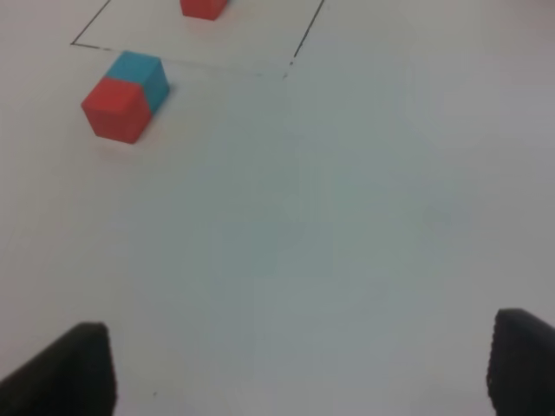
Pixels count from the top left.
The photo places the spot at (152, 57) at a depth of fifty-two centimetres.
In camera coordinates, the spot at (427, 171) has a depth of forty-seven centimetres.
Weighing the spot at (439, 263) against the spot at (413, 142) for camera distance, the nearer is the spot at (439, 263).
